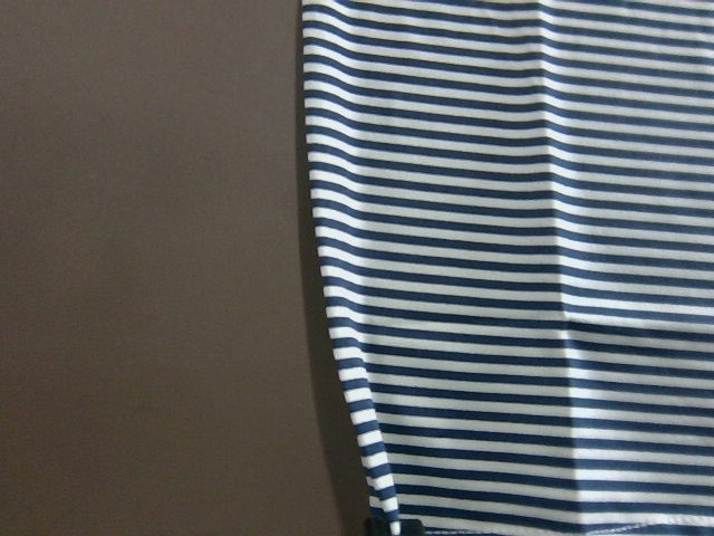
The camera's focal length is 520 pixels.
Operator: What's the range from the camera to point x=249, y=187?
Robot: roughly 179 millimeters
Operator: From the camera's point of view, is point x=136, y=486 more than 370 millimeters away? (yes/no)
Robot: no
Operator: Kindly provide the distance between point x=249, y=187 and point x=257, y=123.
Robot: roughly 23 millimeters
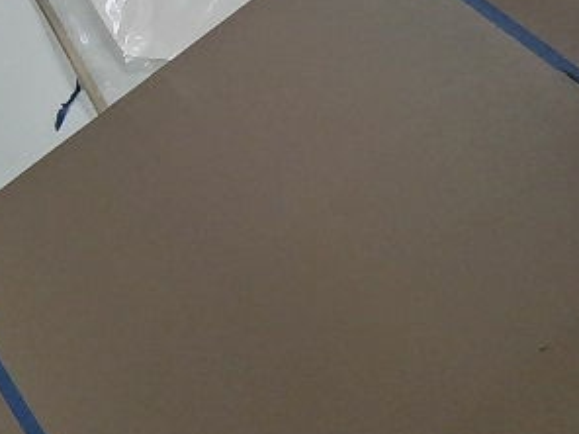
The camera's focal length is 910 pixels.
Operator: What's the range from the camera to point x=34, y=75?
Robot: roughly 807 millimeters
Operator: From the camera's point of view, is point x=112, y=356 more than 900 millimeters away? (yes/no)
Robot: no
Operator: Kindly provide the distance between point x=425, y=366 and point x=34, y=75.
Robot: roughly 468 millimeters
